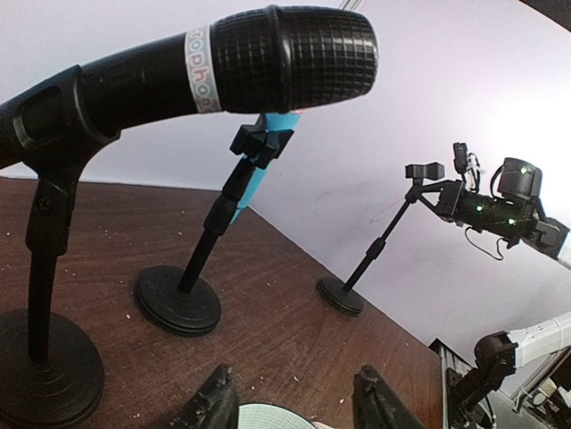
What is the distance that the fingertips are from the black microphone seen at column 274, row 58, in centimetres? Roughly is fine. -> Approximately 11 cm.
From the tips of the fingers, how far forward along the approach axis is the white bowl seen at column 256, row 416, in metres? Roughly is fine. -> About 0.06 m along the axis.
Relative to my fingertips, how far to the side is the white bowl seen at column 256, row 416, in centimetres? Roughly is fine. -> Roughly 3 cm left.
